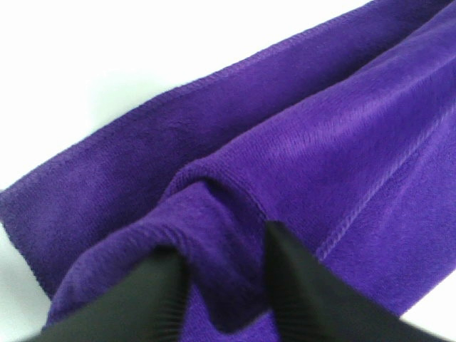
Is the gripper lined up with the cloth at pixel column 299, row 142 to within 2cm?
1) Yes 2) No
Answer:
2
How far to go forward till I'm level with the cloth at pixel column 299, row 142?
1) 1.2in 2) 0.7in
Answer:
1
